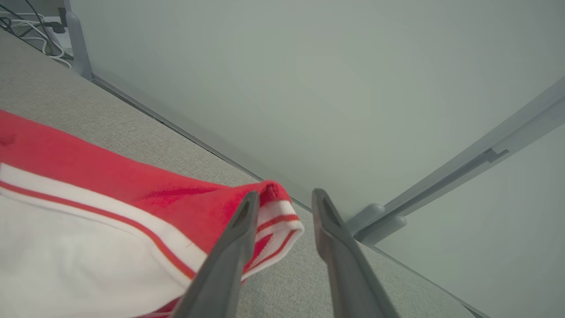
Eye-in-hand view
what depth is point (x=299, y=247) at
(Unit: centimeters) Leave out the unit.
27
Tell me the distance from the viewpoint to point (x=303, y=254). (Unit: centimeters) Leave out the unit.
26
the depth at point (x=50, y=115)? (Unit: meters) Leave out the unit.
0.23
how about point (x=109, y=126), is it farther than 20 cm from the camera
Yes.
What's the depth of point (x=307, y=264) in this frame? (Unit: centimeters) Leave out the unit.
26
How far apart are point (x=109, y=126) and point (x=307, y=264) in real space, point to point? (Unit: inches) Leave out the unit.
11
